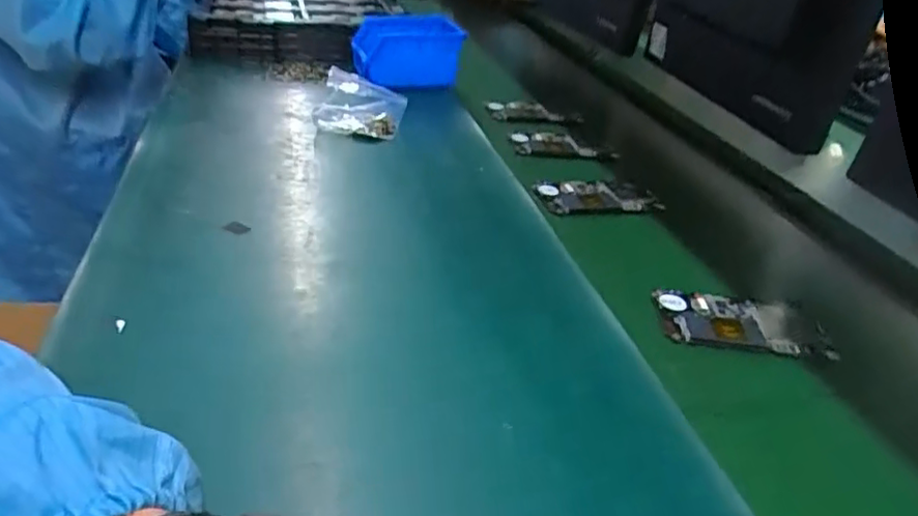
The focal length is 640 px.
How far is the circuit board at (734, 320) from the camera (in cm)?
48.0
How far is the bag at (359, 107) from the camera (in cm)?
73.9
